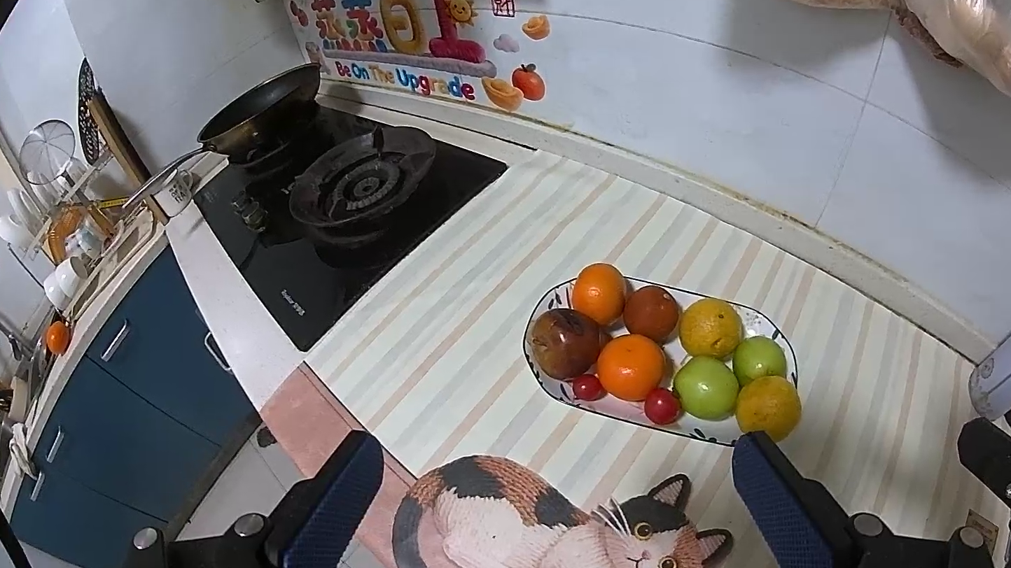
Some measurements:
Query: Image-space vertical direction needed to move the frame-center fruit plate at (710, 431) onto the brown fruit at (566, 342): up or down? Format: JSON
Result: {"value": "up"}
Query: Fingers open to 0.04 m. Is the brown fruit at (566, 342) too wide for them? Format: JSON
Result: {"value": true}
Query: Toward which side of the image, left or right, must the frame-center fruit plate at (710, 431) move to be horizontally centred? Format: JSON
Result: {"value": "left"}
